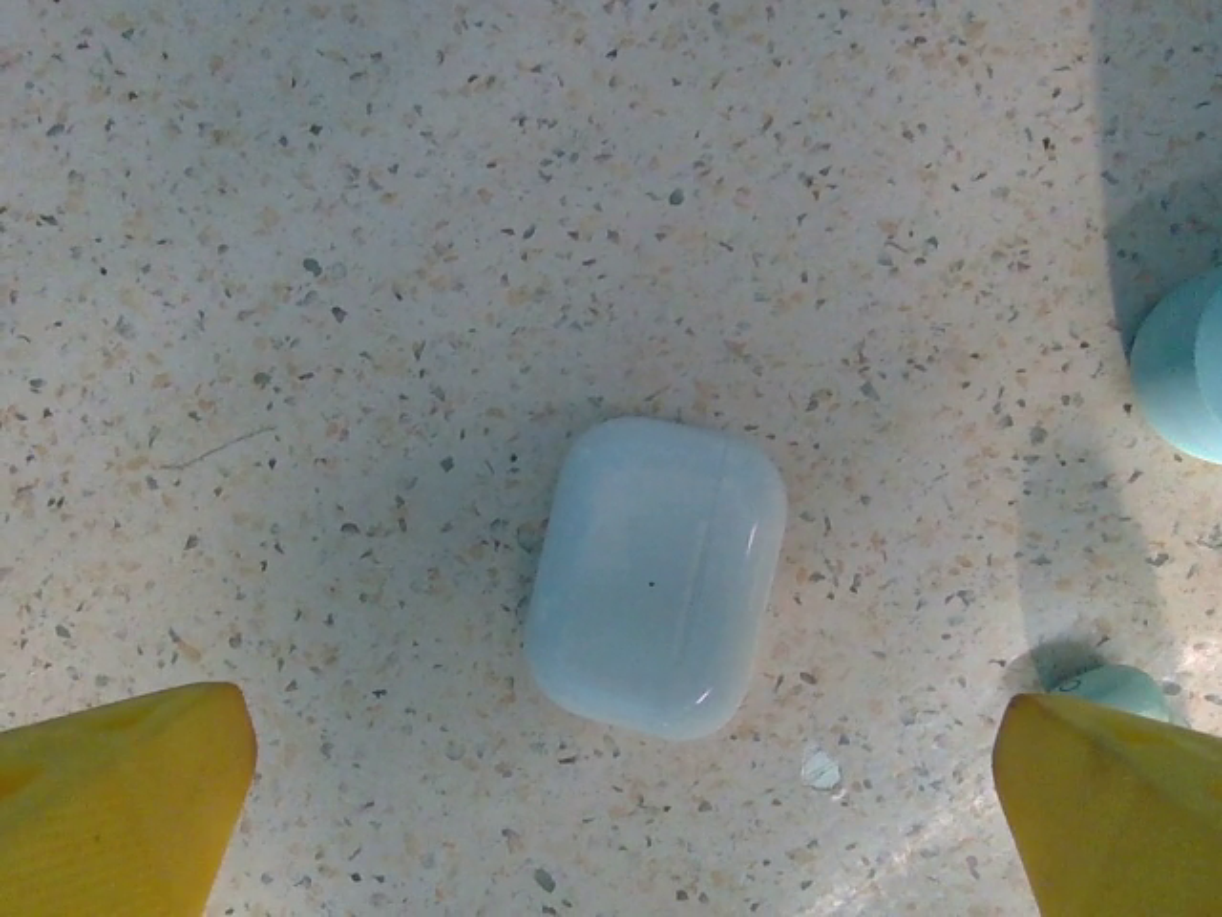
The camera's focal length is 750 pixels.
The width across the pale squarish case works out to 44 millimeters.
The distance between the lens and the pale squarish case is 137 millimeters.
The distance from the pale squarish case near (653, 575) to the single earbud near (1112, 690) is 92 millimeters.
